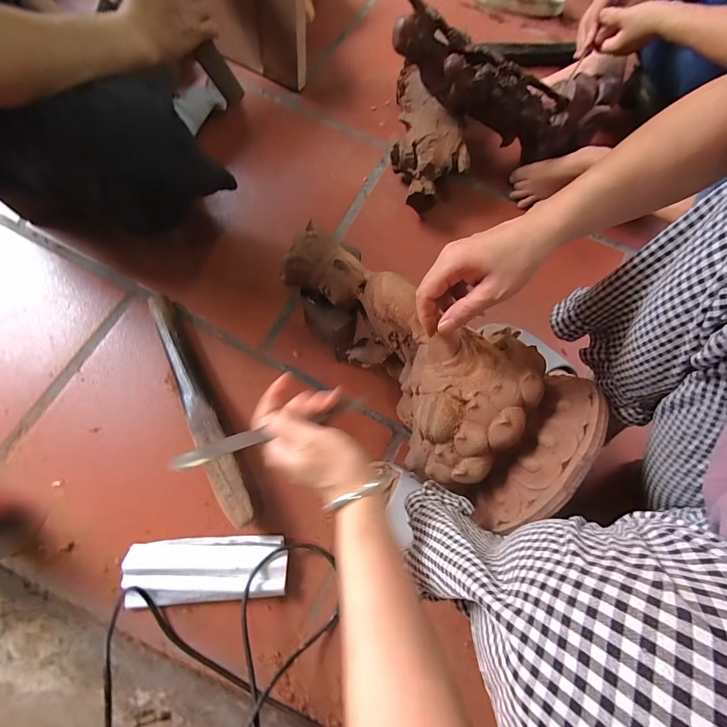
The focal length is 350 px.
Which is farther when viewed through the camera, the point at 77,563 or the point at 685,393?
the point at 77,563

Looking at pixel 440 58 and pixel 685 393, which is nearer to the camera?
pixel 685 393

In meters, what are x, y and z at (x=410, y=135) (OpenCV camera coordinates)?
(0.087, -0.420, 0.642)

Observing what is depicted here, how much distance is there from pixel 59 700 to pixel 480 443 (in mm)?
519

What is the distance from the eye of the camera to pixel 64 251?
0.633m

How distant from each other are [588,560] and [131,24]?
0.679m

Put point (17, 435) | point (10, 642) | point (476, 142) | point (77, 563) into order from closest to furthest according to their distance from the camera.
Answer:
1. point (10, 642)
2. point (77, 563)
3. point (17, 435)
4. point (476, 142)

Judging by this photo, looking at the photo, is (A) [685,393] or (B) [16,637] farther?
(B) [16,637]

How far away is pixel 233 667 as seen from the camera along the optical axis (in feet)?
1.537

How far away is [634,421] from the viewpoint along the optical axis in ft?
1.285

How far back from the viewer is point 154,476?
537 millimetres

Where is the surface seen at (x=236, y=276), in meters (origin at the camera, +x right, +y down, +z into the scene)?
(-0.242, -0.166, 0.666)

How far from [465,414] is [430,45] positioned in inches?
25.09

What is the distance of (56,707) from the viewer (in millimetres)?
368

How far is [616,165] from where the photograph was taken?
0.948 ft

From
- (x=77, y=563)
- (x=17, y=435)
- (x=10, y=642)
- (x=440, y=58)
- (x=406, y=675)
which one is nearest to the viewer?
(x=406, y=675)

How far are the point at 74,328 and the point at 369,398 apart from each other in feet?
1.679

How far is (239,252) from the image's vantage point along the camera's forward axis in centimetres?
66.9

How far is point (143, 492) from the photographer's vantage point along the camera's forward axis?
528mm

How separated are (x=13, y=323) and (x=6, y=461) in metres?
0.226

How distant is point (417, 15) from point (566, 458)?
0.698 meters

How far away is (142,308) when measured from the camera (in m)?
0.600

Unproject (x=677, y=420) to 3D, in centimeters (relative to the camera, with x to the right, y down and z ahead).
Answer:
(29.1, 5.3, 32.3)
